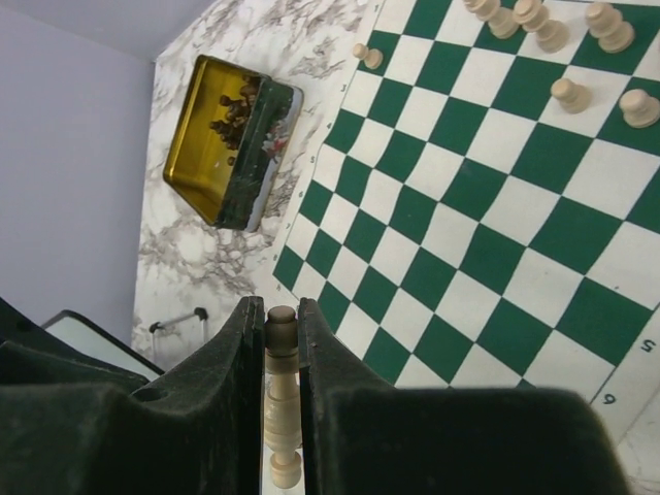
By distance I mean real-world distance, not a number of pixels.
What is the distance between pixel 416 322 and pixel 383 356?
0.043m

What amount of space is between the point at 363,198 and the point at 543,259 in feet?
0.526

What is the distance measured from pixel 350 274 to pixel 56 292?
0.572 metres

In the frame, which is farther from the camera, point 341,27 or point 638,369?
point 341,27

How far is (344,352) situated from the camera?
3.76 inches

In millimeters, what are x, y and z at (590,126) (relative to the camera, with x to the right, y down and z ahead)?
(155, -72, 276)

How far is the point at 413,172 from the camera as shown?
1.191 ft

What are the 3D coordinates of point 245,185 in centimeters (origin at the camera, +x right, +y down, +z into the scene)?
(-9.1, -6.7, 47.7)

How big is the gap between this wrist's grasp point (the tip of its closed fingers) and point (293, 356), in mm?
25

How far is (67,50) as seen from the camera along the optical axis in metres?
0.742

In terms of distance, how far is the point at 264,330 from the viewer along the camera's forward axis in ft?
0.391

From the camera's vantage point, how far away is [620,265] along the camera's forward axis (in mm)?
258

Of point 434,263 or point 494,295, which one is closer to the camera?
point 494,295

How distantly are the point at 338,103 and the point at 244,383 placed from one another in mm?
389

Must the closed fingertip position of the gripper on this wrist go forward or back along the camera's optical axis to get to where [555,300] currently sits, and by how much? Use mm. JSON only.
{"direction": "forward", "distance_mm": 131}

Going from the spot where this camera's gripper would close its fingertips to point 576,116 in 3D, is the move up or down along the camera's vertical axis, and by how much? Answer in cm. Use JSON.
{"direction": "up", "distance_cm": 10.0}

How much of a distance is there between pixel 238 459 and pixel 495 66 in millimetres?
330

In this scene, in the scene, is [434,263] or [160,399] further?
[434,263]

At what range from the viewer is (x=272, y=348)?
0.125 m

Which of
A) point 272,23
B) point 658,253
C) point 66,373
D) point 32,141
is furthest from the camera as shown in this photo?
point 32,141

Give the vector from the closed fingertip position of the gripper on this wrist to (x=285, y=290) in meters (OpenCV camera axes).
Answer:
(-0.032, 0.025, 0.315)

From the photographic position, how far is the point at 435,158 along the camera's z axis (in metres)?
0.351

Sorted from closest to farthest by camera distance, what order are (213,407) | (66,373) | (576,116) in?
(213,407) < (66,373) < (576,116)

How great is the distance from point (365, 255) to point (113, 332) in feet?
1.938

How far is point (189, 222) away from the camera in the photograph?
637 mm

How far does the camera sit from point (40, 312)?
0.698 meters

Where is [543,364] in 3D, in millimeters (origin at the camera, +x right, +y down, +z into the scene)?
(130, 72, 281)
